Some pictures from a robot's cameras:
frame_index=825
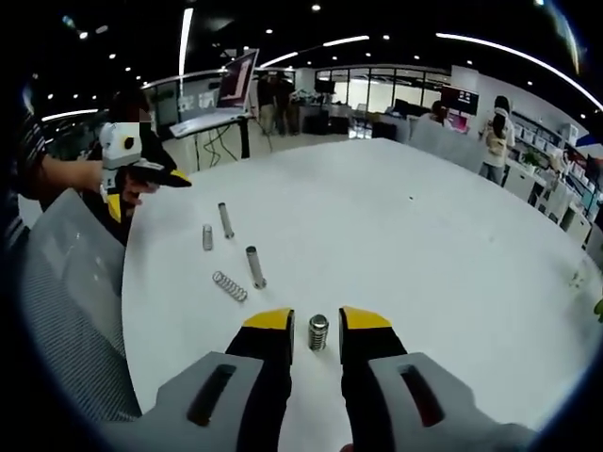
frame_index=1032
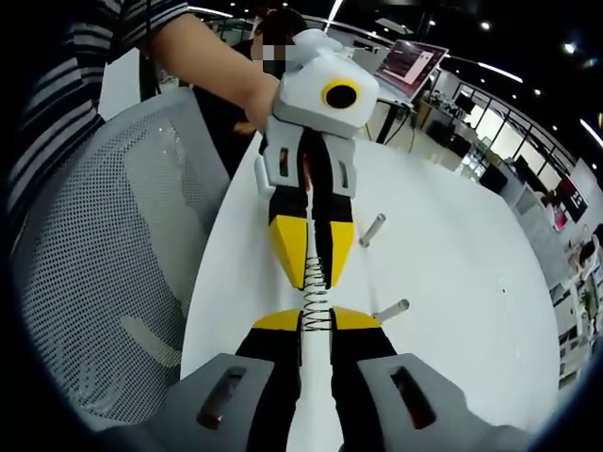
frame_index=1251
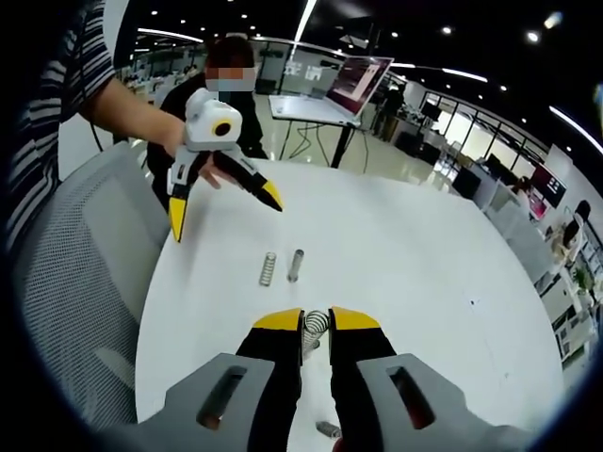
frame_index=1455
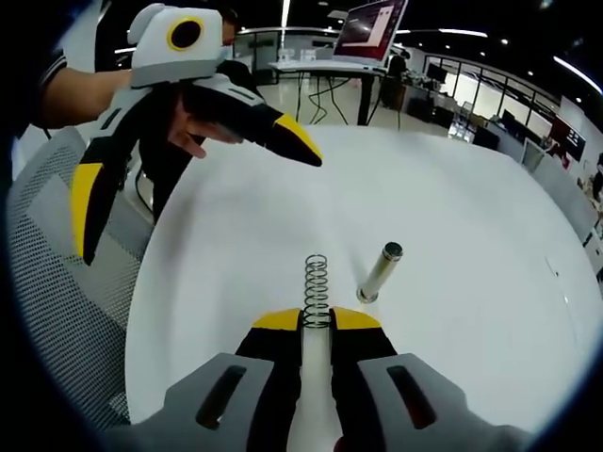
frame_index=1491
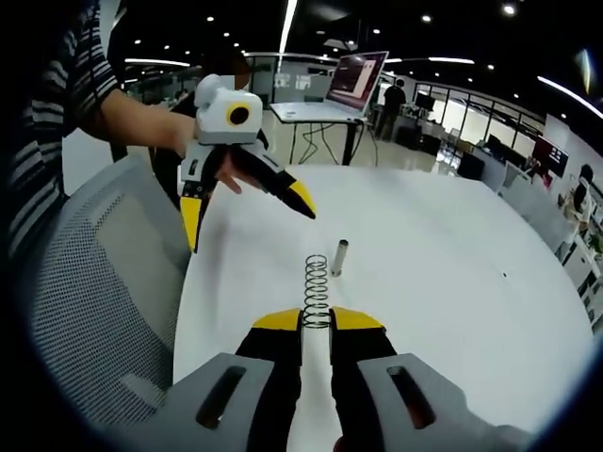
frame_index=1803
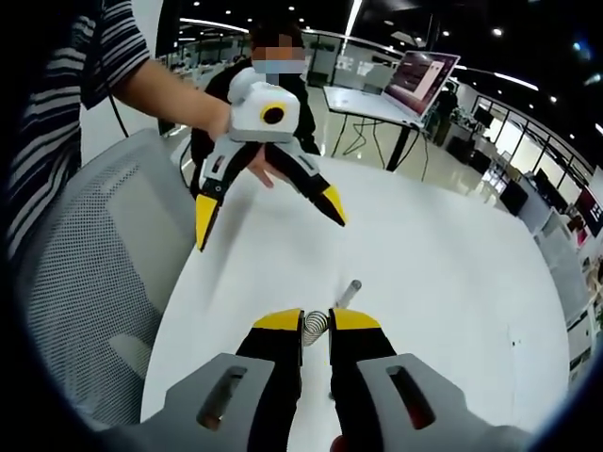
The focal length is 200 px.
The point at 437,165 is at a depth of 280 centimetres.
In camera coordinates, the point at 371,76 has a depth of 366 centimetres.
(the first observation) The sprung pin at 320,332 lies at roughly 14 centimetres from the camera.
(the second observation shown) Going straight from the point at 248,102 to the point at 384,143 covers 75 centimetres.
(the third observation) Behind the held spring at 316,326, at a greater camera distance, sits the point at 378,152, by 339 centimetres.
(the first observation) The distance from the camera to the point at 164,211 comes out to 37 centimetres.
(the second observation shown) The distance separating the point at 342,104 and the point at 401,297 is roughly 24 centimetres.
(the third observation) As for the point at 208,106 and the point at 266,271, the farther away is the point at 266,271.
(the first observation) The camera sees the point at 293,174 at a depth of 53 centimetres.
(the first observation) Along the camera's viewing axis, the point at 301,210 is 37 centimetres out.
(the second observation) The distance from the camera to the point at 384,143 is 78 centimetres.
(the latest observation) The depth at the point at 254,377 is 5 centimetres.
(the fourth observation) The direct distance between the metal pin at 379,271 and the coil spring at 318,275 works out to 6 centimetres.
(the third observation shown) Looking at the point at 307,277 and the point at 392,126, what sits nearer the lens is the point at 307,277.
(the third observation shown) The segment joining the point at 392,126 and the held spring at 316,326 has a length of 477 centimetres.
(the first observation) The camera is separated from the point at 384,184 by 49 centimetres.
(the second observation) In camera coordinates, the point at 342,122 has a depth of 14 centimetres.
